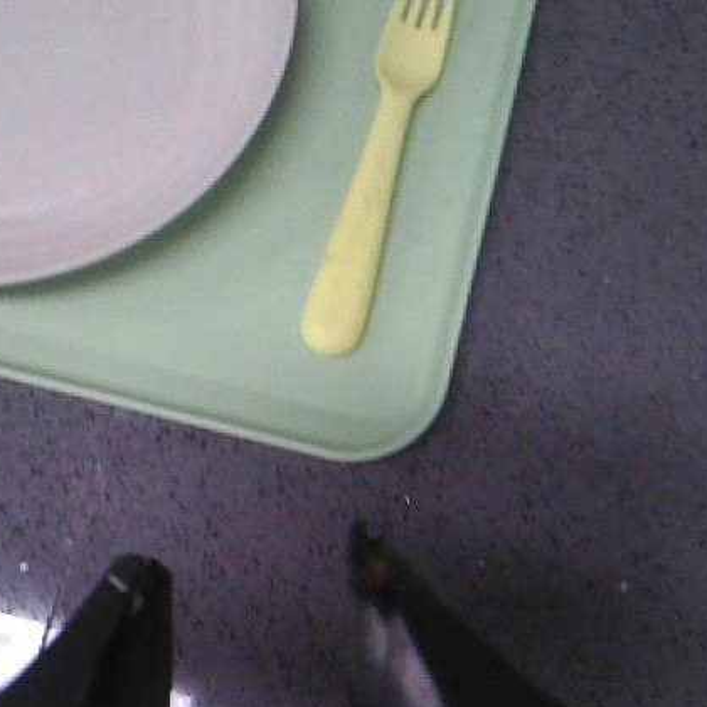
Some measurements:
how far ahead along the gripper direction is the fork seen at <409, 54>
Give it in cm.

24.7 cm or so.

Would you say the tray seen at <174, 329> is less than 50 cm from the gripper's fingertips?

Yes.

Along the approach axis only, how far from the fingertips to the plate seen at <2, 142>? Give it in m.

0.224 m more.

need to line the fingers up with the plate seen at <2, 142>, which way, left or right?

It's left for the plate seen at <2, 142>.

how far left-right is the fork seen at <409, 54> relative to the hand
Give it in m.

Close to 0.061 m to the right.

